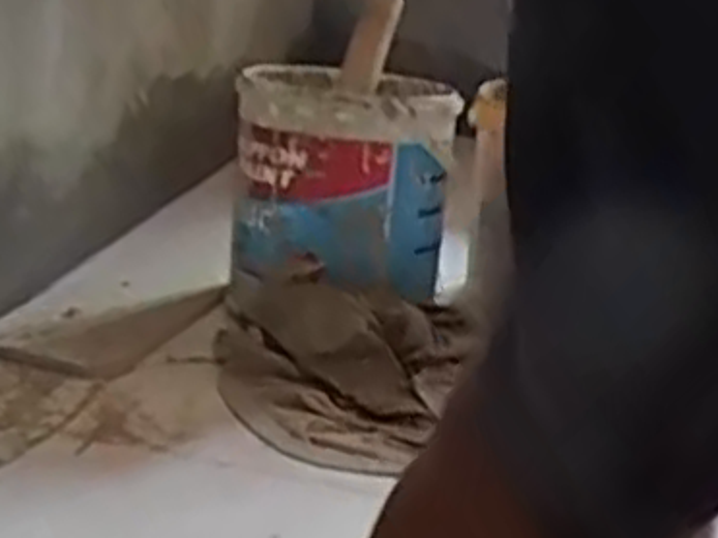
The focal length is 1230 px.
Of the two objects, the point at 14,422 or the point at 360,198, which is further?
the point at 360,198

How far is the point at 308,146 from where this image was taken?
950 millimetres

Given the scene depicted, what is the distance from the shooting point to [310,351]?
35.52 inches

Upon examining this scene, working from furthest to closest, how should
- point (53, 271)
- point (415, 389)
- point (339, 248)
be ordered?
point (53, 271) → point (339, 248) → point (415, 389)

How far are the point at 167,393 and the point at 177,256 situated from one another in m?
0.437

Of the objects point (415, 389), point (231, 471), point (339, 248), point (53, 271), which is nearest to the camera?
point (231, 471)

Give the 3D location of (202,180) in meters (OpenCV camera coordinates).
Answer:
(-0.186, -0.104, 1.473)

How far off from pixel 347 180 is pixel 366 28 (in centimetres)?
21.6

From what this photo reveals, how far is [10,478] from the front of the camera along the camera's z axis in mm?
756

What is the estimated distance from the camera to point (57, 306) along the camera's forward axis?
1028 millimetres

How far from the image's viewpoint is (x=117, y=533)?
69.3cm

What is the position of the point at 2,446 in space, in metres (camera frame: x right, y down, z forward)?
(-0.229, 0.114, 0.794)

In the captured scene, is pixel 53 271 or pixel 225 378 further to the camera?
pixel 53 271

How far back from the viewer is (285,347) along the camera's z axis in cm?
90.5

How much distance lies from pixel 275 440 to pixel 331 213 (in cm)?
21.6

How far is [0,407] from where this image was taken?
2.745 ft

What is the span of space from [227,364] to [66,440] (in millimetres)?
151

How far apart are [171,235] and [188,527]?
64.9 cm

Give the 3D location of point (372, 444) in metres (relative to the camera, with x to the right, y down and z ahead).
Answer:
(0.009, 0.119, 0.827)

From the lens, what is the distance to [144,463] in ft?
2.590

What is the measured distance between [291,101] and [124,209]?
34.5cm

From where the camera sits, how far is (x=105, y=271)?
115.9 cm

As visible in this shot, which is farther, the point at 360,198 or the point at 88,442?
the point at 360,198
